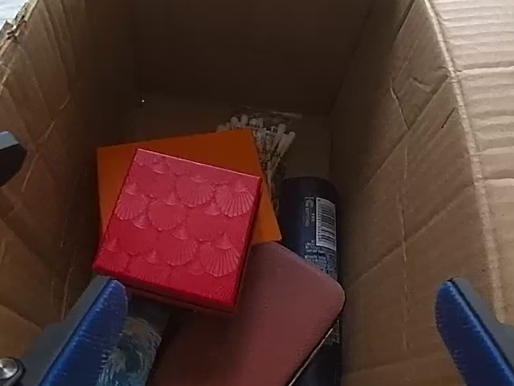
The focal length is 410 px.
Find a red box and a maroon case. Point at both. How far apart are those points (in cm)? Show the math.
Red box: at (180, 227), depth ≈ 18.3 cm
Maroon case: at (221, 372), depth ≈ 18.3 cm
Gap across the image ≈ 7.5 cm
Depth gap = 18.3 - 18.3 = 0.0 cm
Total distance = √(gap across the image² + depth gap²) = √(7.5² + 0.0²) = 7.5 cm
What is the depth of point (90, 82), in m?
0.210
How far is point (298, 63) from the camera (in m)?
0.278
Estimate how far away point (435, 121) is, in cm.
15.8
